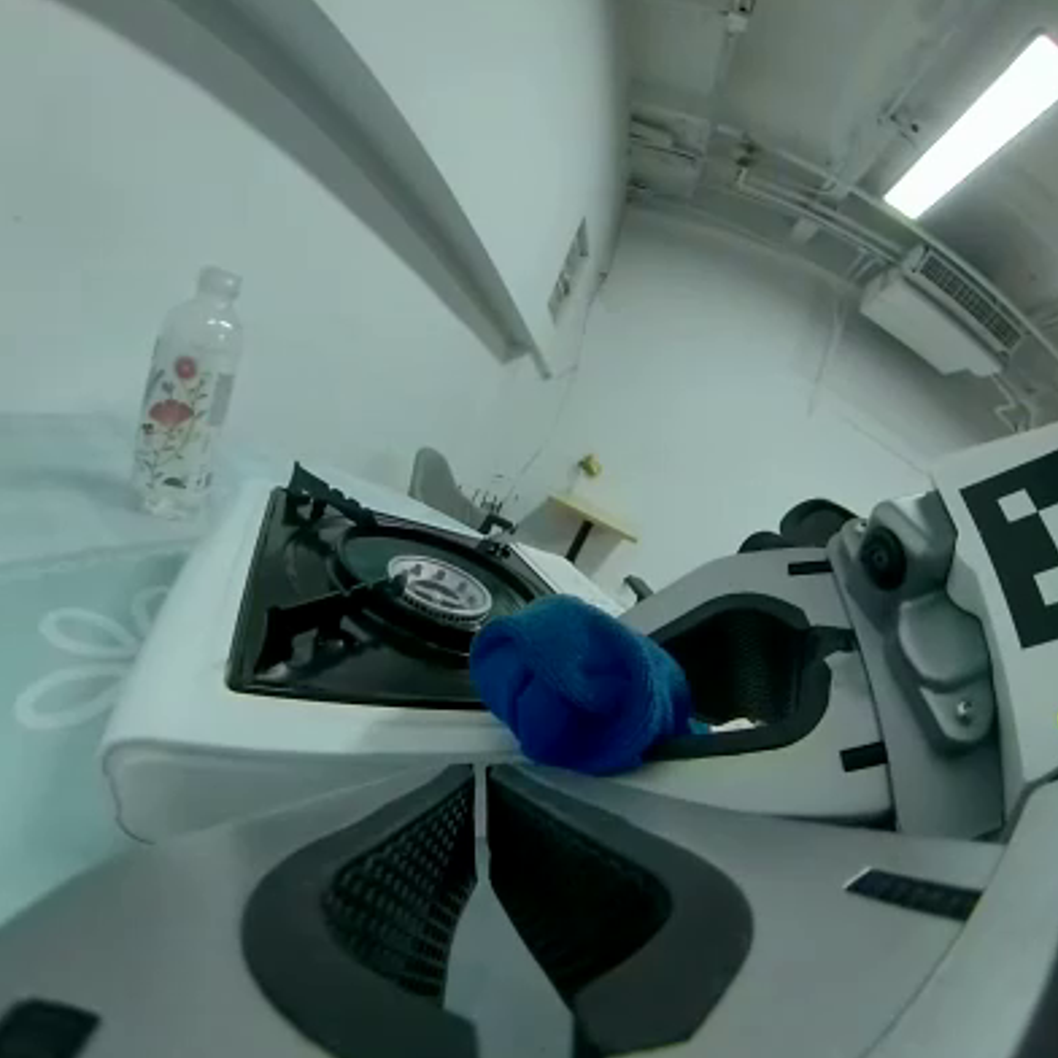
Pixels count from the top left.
[request] Quick check: width of the cloth?
[reply] approx. 4.7 centimetres
[request] How far off is the cloth from whoever took this picture?
[reply] approx. 10.3 centimetres
